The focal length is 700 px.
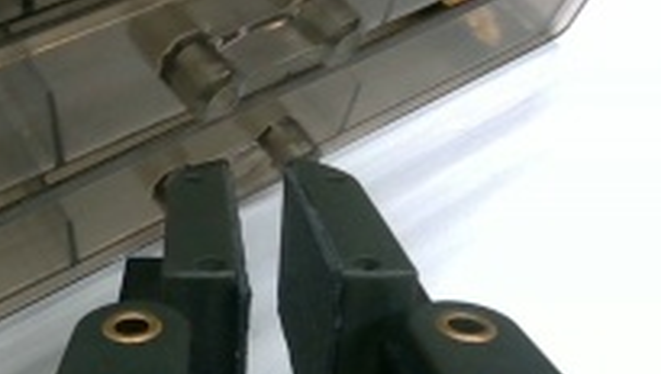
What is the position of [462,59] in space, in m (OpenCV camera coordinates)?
(0.033, -0.032, 0.192)

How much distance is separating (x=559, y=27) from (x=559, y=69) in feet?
0.040

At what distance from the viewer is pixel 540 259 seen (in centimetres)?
17.5

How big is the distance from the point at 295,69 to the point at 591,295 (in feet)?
0.295

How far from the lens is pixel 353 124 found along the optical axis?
0.587 ft

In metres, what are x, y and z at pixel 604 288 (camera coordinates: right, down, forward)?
(0.063, 0.024, 0.175)

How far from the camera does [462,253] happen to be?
171 millimetres

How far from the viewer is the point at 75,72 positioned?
100 millimetres

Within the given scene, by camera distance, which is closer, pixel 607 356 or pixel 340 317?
pixel 340 317

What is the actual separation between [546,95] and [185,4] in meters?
0.130

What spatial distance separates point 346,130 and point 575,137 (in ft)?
0.211

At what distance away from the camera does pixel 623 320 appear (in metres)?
0.170

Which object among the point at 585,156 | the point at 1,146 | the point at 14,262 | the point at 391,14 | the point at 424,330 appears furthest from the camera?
the point at 585,156

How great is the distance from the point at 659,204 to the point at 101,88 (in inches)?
5.81

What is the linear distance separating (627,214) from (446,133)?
4.8cm

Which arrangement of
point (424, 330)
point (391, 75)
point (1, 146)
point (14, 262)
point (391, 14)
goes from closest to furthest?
1. point (424, 330)
2. point (1, 146)
3. point (14, 262)
4. point (391, 14)
5. point (391, 75)

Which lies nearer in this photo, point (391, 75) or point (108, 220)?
point (108, 220)

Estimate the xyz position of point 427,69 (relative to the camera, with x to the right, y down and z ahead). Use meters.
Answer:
(0.023, -0.028, 0.182)

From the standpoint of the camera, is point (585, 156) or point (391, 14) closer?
point (391, 14)

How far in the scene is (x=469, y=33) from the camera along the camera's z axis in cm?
18.2

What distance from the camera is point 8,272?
12.5 centimetres

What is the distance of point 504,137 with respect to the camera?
0.643 feet

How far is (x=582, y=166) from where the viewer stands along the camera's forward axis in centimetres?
19.6
